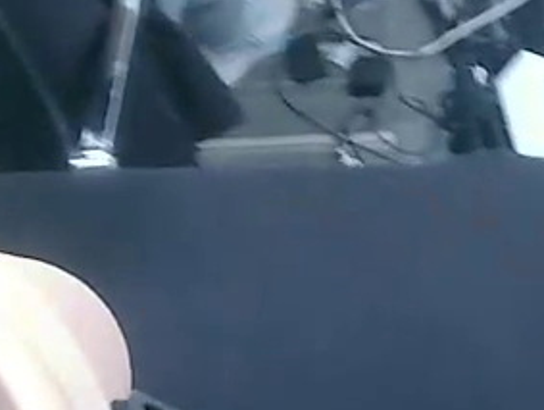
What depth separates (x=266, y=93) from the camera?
61.69 inches

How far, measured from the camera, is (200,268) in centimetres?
40.8

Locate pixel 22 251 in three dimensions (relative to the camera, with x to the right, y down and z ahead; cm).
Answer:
(-12.2, 2.2, 41.8)

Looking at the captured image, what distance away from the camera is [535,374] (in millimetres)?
368

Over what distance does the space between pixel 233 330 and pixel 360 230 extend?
3.10 inches

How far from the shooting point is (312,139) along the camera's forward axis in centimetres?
148.8

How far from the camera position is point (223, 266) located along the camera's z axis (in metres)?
0.408

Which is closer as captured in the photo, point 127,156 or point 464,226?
point 464,226

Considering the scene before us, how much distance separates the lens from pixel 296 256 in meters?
0.410

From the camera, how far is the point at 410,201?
1.399 feet

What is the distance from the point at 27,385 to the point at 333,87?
1488 mm

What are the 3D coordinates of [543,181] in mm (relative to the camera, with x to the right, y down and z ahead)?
(125, -10, 428)

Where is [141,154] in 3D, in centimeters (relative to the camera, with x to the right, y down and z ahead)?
(-11.8, -4.6, 78.8)

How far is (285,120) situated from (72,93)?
2.785 ft

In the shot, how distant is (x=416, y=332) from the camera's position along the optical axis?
38.2cm

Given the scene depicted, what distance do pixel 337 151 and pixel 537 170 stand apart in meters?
1.035

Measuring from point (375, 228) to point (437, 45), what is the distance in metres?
1.231

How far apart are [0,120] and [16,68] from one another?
5.3 centimetres

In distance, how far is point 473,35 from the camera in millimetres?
1552

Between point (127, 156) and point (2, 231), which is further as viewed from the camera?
point (127, 156)
